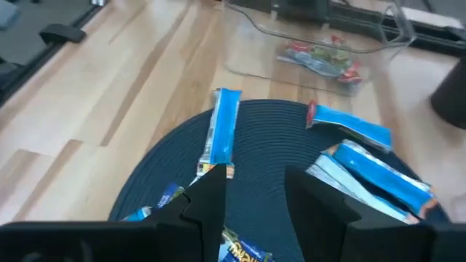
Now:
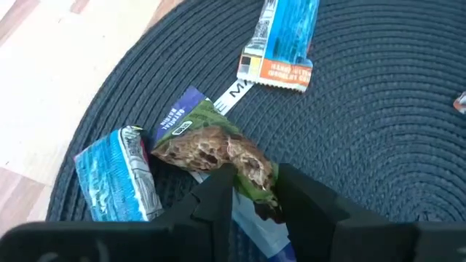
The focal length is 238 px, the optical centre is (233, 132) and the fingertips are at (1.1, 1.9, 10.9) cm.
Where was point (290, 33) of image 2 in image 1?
[221, 151]
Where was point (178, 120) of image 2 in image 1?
[166, 201]
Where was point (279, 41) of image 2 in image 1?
[216, 155]
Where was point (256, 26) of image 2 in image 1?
[204, 149]
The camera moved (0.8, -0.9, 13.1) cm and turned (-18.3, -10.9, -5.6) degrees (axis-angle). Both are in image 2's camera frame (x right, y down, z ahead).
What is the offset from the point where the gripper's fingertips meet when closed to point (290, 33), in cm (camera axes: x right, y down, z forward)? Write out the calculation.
Match in image 1: (221, 151)
Lens distortion: small
Corrected for the turn = (221, 151) rotated by (18.3, 10.9, 5.6) degrees = (269, 75)
Parallax in y = 75 − 33 = 42 px
Pixels from centre = 75 − 132 = -57 px
Depth = (focal length × move down − pixels from centre × move ahead) / parallax = (238 × (-0.9) − (-57) × 13.1) / 42 = (-214.2 − (-746.7)) / 42 = 532.5 / 42 = 12.7 cm
Right of the camera = (x − centre x) × depth / focal length = (290 − 233) × 12.7 / 238 = 3.0 cm
Down from the camera = (y − centre y) × depth / focal length = (33 − 132) × 12.7 / 238 = -5.3 cm
Offset = (right, down, depth) − fingertips = (3.0, -5.3, 12.7) − (1.1, 1.9, 10.9) = (1.9, -7.2, 1.8) cm
If I closed now, would that point be between the fingertips? no
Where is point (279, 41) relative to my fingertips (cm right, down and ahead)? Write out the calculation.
Match in image 1: (216, 155)
Lens distortion: small
Corrected for the turn = (216, 155) rotated by (18.3, 10.9, 5.6) degrees = (263, 78)
Parallax in y = 78 − 41 = 37 px
Pixels from centre = 78 − 132 = -54 px
Depth = (focal length × move down − pixels from centre × move ahead) / parallax = (238 × (-0.9) − (-54) × 13.1) / 37 = (-214.2 − (-707.4)) / 37 = 493.2 / 37 = 13.3 cm
Right of the camera = (x − centre x) × depth / focal length = (279 − 233) × 13.3 / 238 = 2.6 cm
Down from the camera = (y − centre y) × depth / focal length = (41 − 132) × 13.3 / 238 = -5.1 cm
Offset = (right, down, depth) − fingertips = (2.6, -5.1, 13.3) − (1.1, 1.9, 10.9) = (1.5, -7.0, 2.4) cm
If I closed now, would that point be between the fingertips? no
